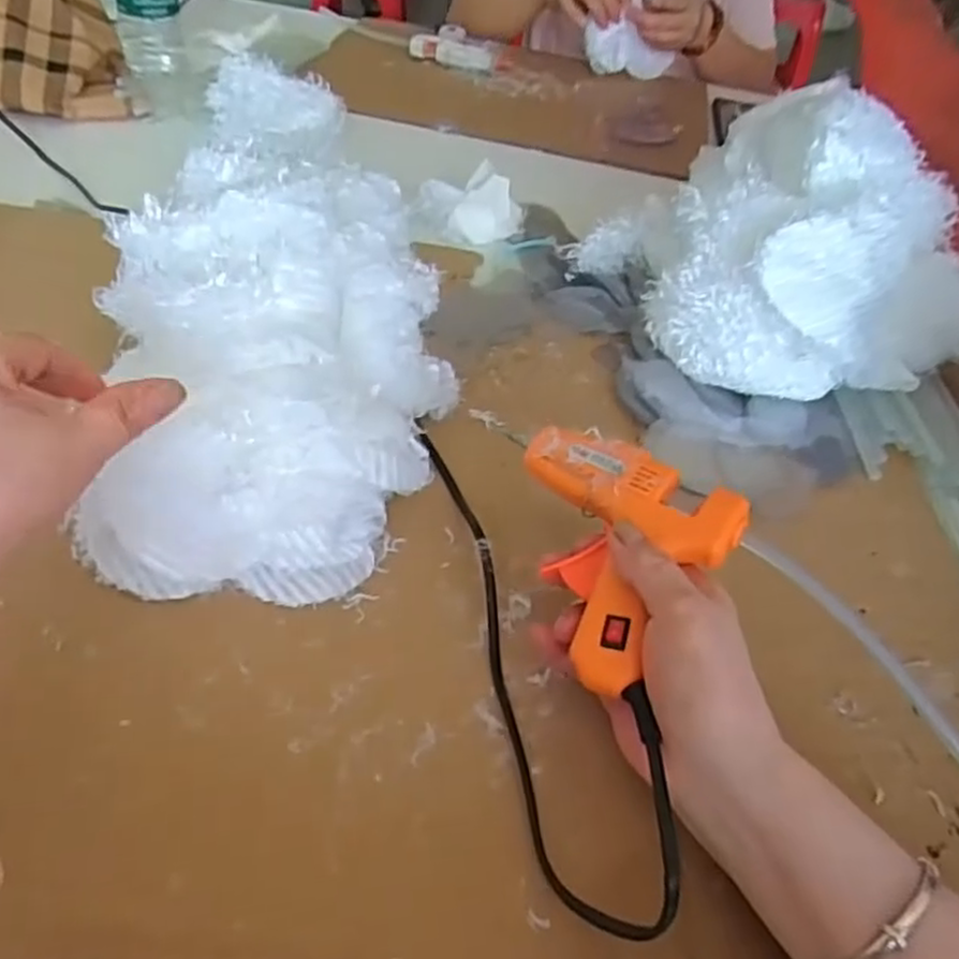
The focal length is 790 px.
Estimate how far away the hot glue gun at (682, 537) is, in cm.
37.2
